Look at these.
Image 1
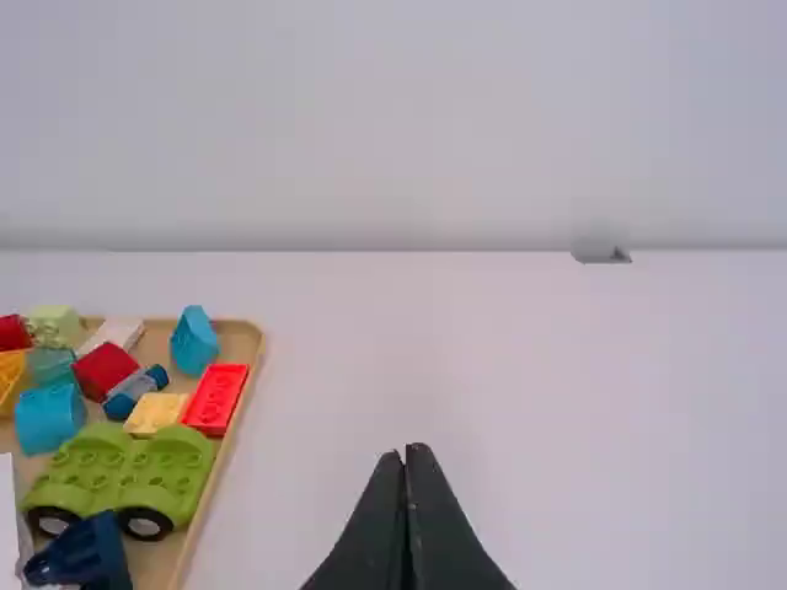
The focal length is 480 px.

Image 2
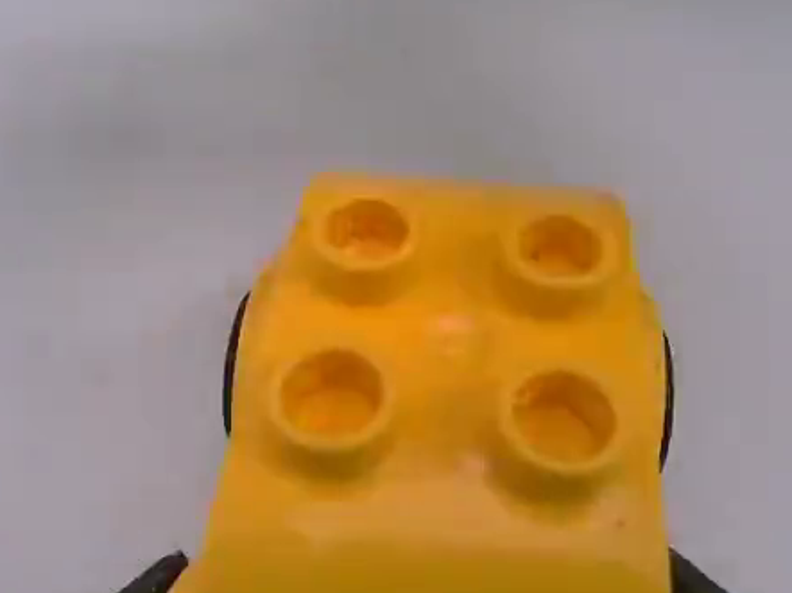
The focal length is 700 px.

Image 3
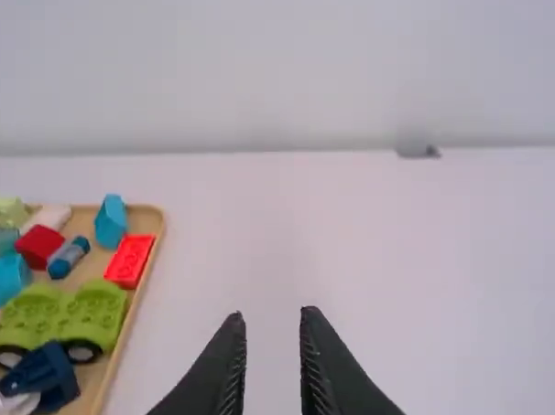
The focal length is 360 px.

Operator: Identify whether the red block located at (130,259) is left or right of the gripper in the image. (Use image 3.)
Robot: left
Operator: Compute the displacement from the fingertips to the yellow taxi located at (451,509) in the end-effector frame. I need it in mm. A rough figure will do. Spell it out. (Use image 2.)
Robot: three millimetres right / thirty-five millimetres up / twenty-six millimetres back
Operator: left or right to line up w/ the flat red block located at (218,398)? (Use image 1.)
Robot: left
